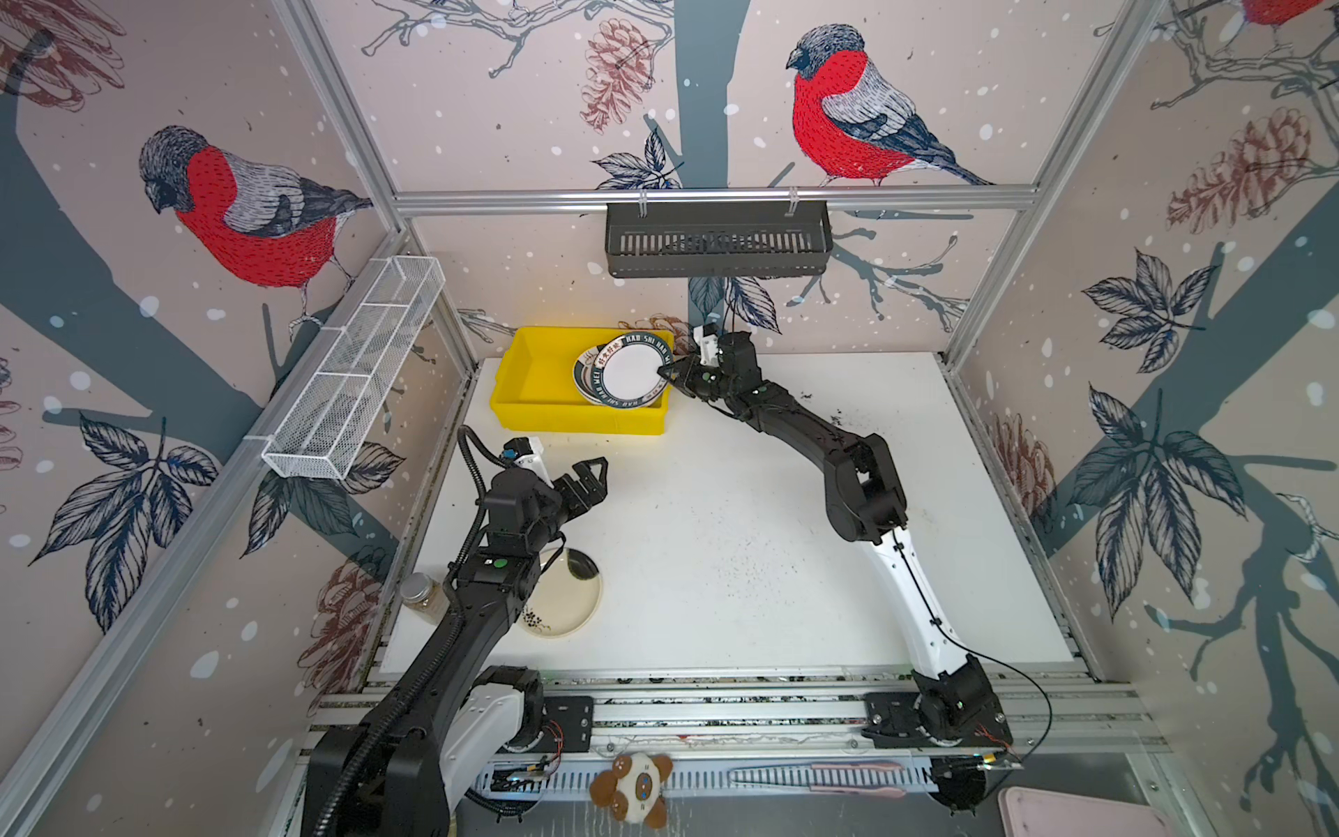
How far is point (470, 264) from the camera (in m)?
1.101
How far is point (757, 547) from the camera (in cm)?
93.5
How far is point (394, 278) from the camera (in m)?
0.945
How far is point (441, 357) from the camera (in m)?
1.184
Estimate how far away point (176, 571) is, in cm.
52.8
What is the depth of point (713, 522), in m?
0.967
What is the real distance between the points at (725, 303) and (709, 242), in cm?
15.4
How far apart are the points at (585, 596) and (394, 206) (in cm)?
79.9
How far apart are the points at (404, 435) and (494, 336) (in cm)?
33.1
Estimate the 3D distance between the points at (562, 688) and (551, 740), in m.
0.086
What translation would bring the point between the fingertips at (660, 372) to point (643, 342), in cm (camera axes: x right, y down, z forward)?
-3.9, -6.8, 5.6
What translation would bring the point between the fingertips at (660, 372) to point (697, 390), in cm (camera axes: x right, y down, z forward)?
7.4, 4.0, -6.8
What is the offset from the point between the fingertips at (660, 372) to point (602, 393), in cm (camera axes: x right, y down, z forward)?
-12.1, 4.2, 1.8
